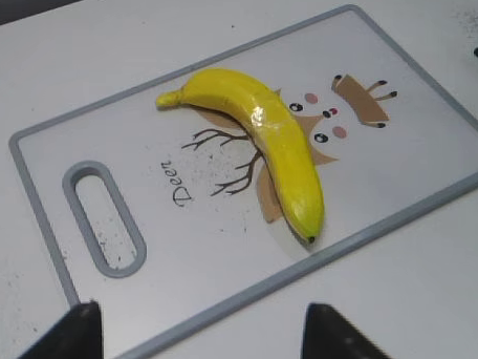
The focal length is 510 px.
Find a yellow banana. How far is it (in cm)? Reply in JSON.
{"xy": [230, 91], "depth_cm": 43.0}
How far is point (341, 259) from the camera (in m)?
0.390
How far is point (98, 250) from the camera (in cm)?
39.4
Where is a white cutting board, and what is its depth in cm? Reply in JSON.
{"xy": [214, 254], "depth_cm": 38.8}
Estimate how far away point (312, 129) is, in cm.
44.4
